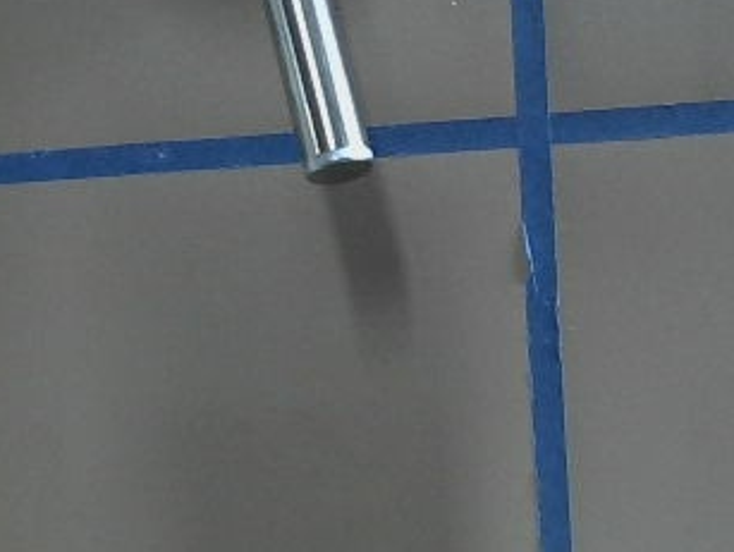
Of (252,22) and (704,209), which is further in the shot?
(252,22)

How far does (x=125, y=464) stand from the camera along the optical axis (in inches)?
14.13

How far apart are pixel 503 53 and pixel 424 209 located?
0.054 m

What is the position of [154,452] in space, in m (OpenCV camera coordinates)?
(-0.067, 0.056, 0.357)

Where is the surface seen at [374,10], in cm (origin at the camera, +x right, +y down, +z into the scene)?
(0.2, -8.3, 34.9)

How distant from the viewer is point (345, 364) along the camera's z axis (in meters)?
0.347

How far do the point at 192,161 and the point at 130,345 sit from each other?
6.2cm

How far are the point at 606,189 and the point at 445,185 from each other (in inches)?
1.95

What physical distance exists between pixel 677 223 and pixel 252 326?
0.447 feet

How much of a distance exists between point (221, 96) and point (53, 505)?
14.1cm

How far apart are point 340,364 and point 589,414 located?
0.258ft

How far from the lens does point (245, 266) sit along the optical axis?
35.4cm

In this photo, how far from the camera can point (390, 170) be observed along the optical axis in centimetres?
34.7

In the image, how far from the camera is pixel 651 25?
33.3cm

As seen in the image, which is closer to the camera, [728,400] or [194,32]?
[728,400]

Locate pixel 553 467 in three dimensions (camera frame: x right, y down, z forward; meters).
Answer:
(0.057, 0.058, 0.333)

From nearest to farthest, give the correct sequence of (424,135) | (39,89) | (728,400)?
(728,400), (424,135), (39,89)

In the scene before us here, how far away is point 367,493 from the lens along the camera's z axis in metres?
0.344

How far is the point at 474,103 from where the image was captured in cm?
34.2

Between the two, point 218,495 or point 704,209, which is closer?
point 704,209

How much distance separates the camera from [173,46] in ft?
1.186

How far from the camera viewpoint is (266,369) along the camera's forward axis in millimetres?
352

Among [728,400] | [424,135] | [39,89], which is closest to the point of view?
[728,400]
